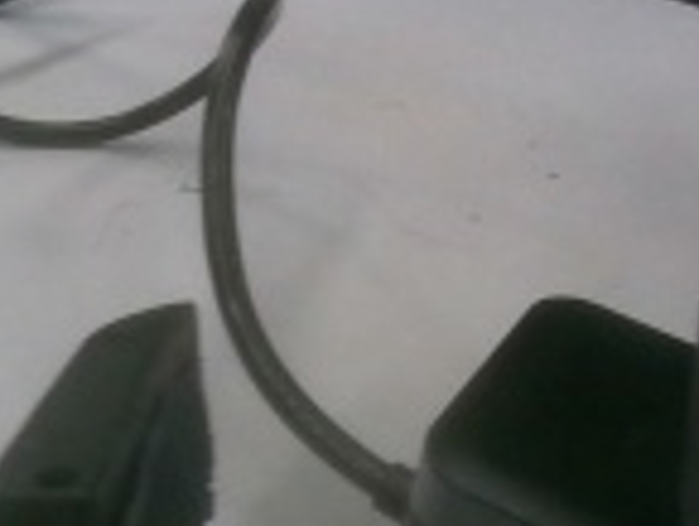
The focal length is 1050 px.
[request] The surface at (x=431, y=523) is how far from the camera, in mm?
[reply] 153
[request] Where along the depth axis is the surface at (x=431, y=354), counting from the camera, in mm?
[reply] 267
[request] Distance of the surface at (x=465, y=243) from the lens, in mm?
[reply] 314
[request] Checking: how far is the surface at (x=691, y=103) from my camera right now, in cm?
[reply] 43.3
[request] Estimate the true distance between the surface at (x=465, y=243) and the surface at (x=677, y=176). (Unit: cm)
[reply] 10.7
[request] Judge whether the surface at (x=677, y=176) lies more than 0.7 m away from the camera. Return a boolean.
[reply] False
